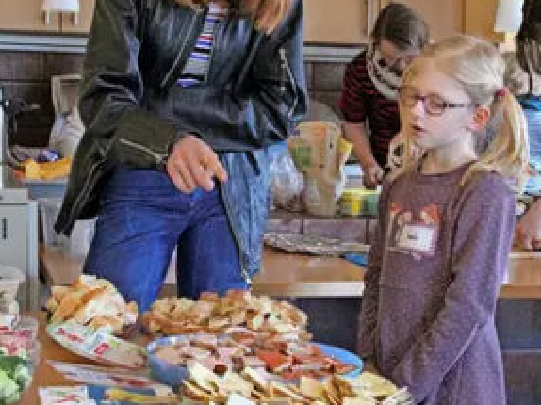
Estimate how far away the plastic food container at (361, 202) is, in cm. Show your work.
Edge pixels: (337, 202), (378, 202)
Physical size ≈ 11.2 cm
Size in pixels = 378 − 337 = 41 px
Focal length ≈ 1070 px
Distance from the camera = focal length × physical size ÷ size in pixels = 1070 × 11.2 ÷ 41 = 292.3 cm
